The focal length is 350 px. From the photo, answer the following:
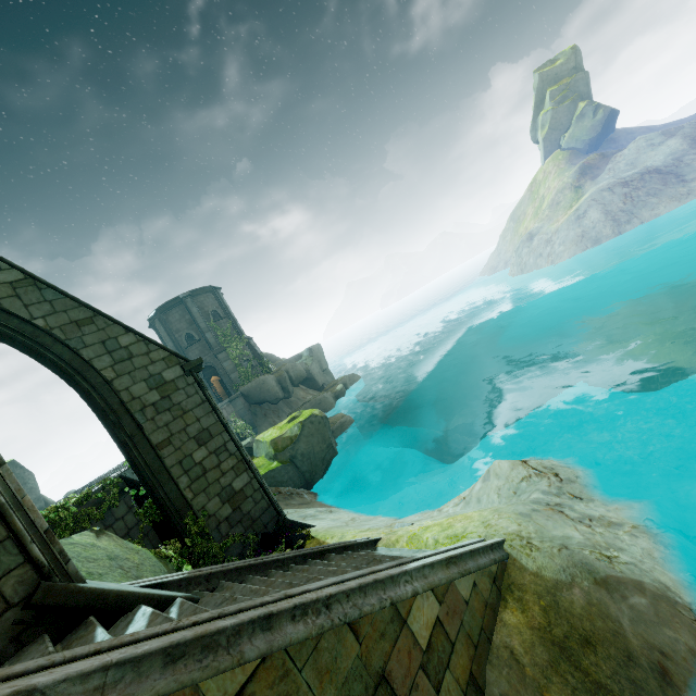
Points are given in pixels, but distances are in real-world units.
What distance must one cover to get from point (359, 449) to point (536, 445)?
36.5 feet

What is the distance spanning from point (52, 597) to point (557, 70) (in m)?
78.7

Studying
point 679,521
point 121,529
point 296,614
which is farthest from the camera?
point 121,529

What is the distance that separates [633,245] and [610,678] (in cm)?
3618

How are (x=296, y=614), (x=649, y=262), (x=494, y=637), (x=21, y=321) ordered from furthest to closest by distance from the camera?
(x=649, y=262) > (x=21, y=321) > (x=494, y=637) > (x=296, y=614)

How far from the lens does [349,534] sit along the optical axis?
801 centimetres

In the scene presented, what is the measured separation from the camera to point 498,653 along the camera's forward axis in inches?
163

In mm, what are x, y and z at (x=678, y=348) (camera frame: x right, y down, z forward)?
(20629, 34, 21750)

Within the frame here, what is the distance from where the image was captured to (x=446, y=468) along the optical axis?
13.9 metres

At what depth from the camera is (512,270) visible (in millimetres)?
44469

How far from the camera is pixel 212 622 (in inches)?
101

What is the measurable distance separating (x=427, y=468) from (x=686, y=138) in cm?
4309

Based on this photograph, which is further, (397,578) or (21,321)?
(21,321)

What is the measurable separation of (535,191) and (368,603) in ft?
227

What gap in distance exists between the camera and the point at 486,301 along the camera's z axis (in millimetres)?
58625

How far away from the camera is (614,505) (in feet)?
21.7

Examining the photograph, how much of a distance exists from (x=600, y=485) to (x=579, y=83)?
232 ft

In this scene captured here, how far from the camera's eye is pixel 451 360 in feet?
147

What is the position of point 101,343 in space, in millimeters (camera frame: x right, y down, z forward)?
(-5640, -112, 7969)

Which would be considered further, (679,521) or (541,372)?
(541,372)

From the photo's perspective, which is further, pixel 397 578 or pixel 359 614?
pixel 397 578

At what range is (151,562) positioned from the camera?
6625mm

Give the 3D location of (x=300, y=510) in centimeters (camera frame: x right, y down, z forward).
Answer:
(-169, 583, 1247)
